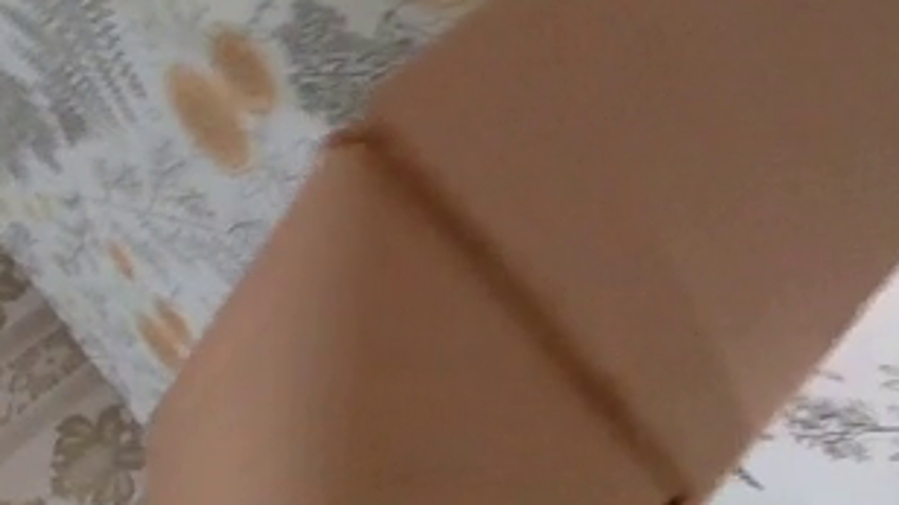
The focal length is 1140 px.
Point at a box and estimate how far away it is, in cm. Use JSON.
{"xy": [669, 202], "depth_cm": 9.2}
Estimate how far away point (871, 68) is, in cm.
10.3
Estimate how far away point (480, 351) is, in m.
0.09
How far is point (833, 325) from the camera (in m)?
0.09
